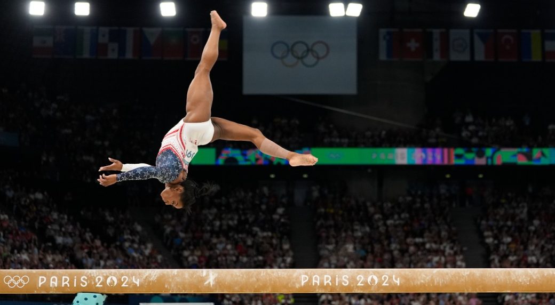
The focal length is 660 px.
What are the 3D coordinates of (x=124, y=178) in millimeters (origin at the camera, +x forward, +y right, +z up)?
(6266, -1451, -245)

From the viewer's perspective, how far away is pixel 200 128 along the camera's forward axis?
22.8 ft

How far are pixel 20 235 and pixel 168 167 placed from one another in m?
13.4

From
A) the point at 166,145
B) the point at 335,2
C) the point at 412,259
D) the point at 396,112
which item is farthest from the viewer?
the point at 396,112

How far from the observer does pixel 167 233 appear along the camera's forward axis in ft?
80.0

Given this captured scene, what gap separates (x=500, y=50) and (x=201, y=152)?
12685mm

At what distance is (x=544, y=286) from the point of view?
7.06 metres

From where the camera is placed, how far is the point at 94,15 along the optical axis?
27906 mm

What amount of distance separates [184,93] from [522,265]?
16.7 meters

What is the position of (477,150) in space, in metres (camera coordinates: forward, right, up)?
(26.03, 7.85, 0.07)

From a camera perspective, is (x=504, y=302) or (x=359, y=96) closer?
(x=504, y=302)

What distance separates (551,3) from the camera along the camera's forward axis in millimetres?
26719

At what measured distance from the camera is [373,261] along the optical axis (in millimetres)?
22891

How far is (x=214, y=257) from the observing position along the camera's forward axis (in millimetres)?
22391

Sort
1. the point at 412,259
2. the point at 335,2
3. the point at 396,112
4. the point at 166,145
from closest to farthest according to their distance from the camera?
the point at 166,145, the point at 335,2, the point at 412,259, the point at 396,112

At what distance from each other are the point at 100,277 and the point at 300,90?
64.2 ft

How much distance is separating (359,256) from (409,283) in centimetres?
1614

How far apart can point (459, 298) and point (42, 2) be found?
49.0 feet

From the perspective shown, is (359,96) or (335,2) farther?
(359,96)

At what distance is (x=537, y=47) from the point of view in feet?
87.9

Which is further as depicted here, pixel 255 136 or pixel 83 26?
pixel 83 26

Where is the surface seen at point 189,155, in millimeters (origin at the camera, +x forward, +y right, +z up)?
(7027, -931, -31)

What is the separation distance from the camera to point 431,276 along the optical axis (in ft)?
23.4
